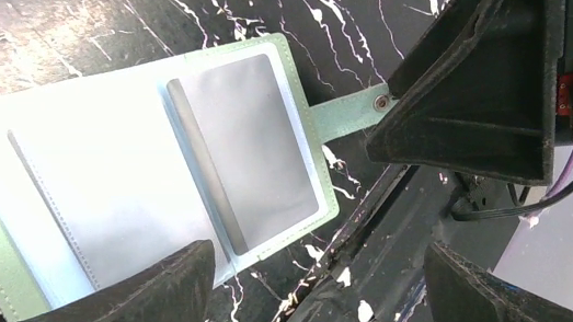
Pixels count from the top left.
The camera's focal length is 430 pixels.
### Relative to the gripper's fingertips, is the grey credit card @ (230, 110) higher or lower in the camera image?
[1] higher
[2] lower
1

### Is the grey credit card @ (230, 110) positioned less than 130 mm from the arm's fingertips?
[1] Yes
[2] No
1

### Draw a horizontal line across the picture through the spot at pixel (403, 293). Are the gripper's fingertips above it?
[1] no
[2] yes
2

